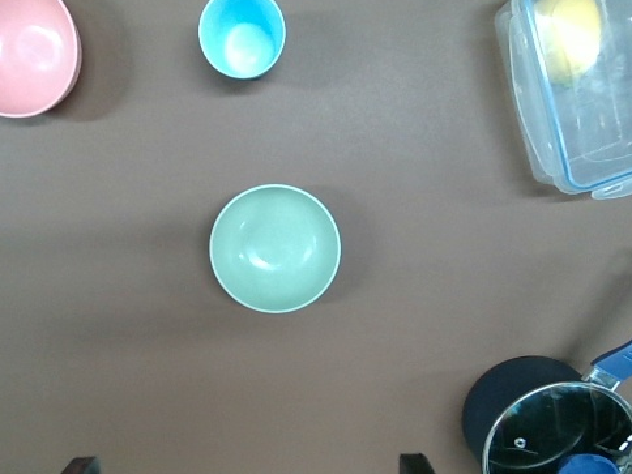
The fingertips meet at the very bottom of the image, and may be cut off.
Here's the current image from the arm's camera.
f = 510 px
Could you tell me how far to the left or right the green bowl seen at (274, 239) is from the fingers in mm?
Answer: 3 to the right
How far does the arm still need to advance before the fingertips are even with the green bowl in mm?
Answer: 404
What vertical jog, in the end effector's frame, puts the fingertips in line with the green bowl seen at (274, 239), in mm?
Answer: 55 up
